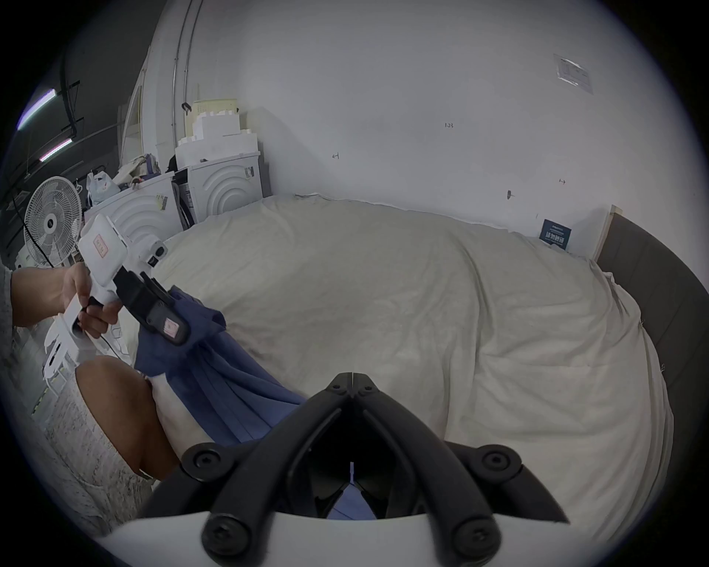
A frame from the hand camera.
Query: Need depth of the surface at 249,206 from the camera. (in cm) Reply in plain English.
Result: From the lens, the surface at 249,206 is about 107.3 centimetres away.
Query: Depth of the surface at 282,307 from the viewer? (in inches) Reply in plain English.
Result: From the lens, the surface at 282,307 is about 15.5 inches away.
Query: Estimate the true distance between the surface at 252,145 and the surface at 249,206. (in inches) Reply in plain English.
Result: The straight-line distance between the surface at 252,145 and the surface at 249,206 is 23.0 inches.
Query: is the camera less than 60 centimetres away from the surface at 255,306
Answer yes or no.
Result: yes
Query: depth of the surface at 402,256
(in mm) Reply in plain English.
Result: The distance from the camera to the surface at 402,256 is 550 millimetres.
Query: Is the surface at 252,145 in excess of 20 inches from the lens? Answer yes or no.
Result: yes
